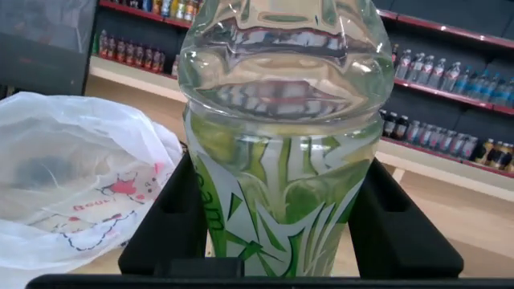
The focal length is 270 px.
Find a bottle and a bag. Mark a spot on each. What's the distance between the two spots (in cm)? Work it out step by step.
Bottle: pixel (438, 71), depth ≈ 172.7 cm
Bag: pixel (90, 156), depth ≈ 51.2 cm
Gap in the image plane ≈ 160.6 cm
Depth gap = 172.7 - 51.2 = 121.5 cm
Distance = sqrt(gap in the image plane^2 + depth gap^2) = sqrt(160.6^2 + 121.5^2) = 201.4 cm
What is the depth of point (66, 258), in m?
0.319
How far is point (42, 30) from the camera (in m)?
0.570
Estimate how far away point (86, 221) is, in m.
0.403
